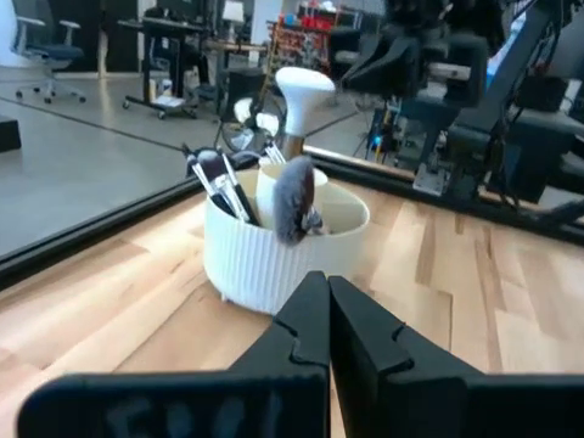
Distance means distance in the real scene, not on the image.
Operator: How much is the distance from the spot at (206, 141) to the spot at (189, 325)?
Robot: 350 cm
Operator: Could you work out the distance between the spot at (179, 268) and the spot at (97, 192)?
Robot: 230 cm
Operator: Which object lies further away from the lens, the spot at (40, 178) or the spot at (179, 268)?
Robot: The spot at (40, 178)
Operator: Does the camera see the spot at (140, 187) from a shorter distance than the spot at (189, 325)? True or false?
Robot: False
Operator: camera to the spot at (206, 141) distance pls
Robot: 365 cm
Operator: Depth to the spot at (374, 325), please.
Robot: 7 cm
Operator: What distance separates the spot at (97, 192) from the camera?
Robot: 242 cm
